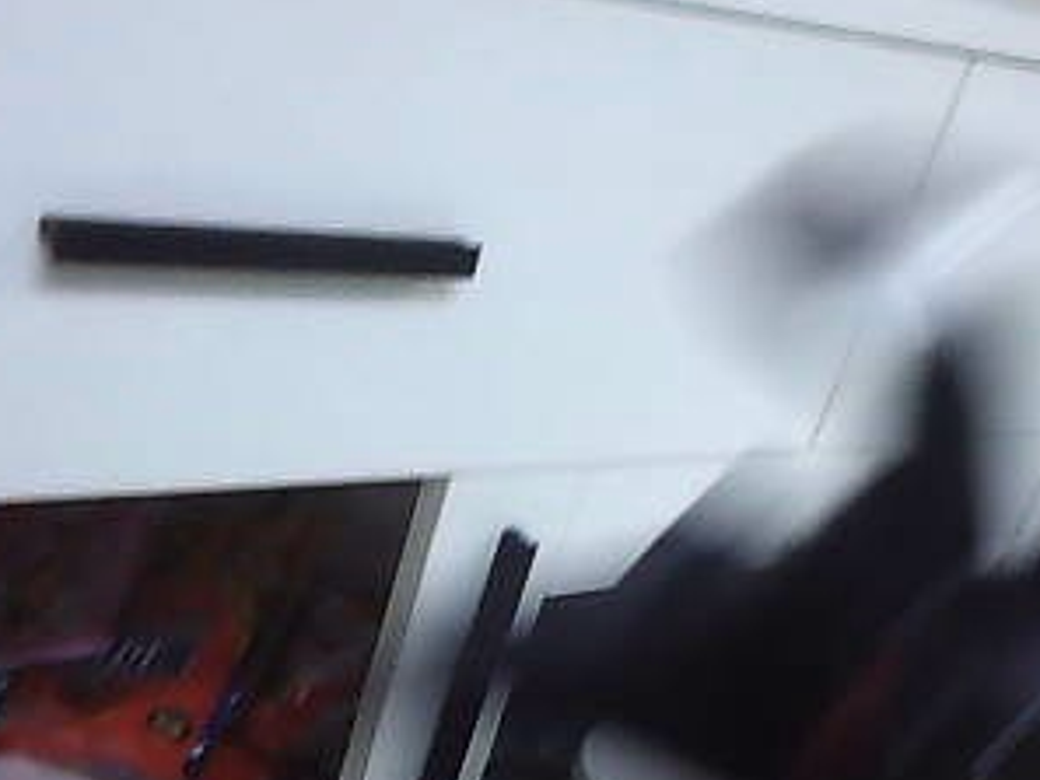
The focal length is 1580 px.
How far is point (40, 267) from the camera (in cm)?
48.2
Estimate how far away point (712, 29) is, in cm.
57.1
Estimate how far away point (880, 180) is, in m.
0.67
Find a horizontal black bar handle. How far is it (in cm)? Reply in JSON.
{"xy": [82, 239], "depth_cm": 47.2}
